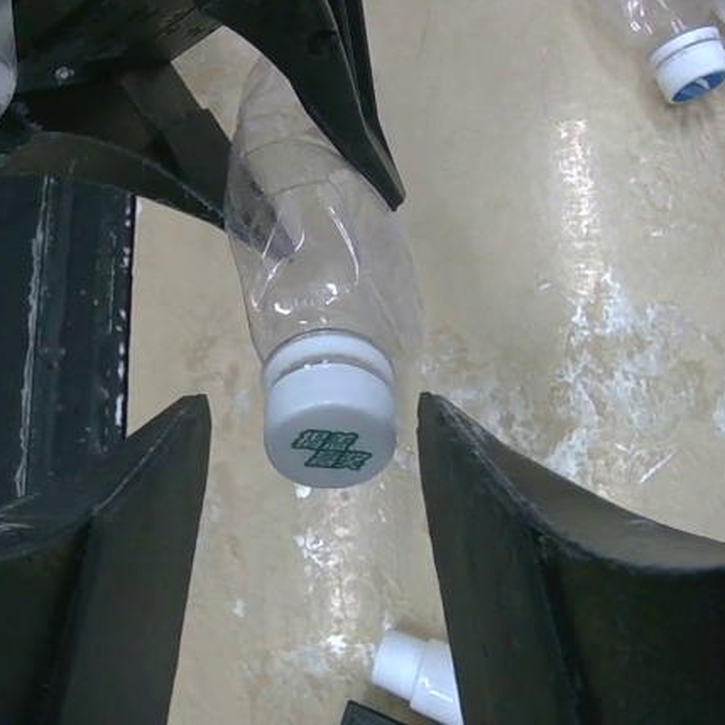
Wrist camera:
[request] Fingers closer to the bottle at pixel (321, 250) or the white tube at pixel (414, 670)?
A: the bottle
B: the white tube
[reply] A
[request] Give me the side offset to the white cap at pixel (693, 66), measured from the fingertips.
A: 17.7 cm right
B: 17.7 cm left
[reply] A
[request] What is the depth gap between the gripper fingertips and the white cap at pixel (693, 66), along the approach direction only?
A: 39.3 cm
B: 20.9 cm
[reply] B
